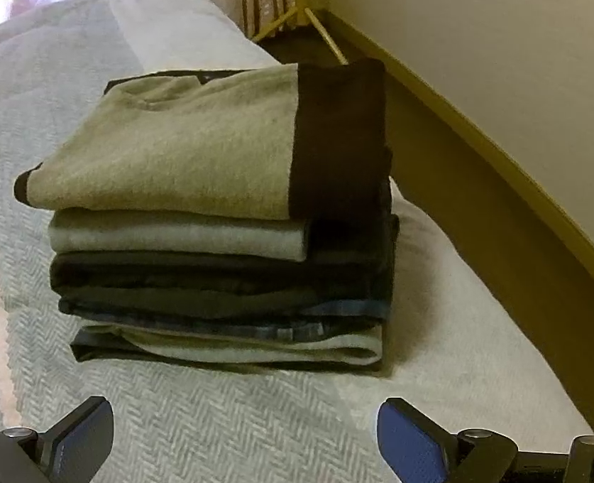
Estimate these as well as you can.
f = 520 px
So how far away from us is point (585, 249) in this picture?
The depth of point (585, 249) is 137.0 cm.
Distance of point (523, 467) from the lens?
The distance between the lens and point (523, 467) is 8.5 cm.
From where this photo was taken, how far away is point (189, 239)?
In this image, the depth of point (189, 239) is roughly 42.2 cm.
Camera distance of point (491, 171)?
Point (491, 171) sits 167.3 cm from the camera.
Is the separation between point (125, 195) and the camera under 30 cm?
no
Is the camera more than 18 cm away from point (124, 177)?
yes
